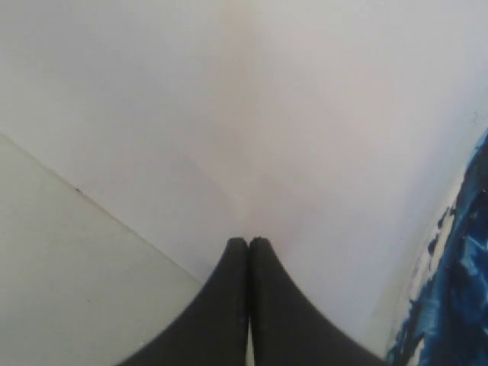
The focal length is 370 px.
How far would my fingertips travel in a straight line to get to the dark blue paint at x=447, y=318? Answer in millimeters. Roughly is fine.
92
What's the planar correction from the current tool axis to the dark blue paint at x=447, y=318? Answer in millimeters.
right: 81, down: 39
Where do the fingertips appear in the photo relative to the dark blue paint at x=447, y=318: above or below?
above
